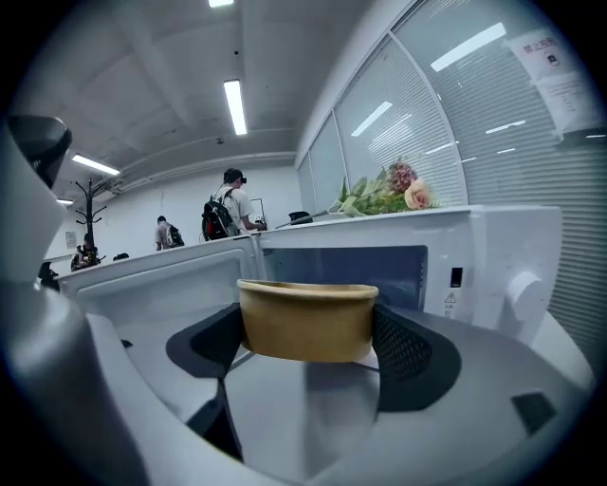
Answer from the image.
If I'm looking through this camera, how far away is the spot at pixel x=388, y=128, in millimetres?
905 millimetres

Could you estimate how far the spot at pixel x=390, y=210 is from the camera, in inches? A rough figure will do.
10 inches

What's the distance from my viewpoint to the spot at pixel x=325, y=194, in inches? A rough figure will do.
95 inches

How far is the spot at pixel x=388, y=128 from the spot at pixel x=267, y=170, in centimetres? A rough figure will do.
371 centimetres

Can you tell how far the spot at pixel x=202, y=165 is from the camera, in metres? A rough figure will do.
3.08 metres

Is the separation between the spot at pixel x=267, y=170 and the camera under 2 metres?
No

